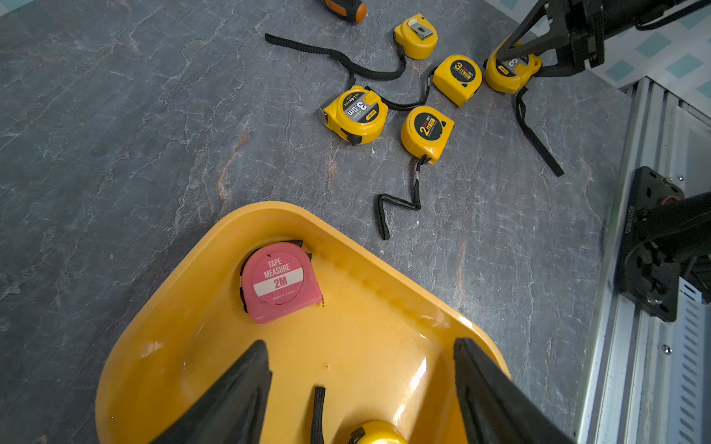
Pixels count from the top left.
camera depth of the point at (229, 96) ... 282 mm
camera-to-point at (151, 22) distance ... 294 mm
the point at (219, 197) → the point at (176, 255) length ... 60 mm
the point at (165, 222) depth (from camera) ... 229 mm
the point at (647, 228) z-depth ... 309 mm
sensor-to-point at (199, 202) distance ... 240 mm
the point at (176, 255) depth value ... 222 mm
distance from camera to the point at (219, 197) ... 245 mm
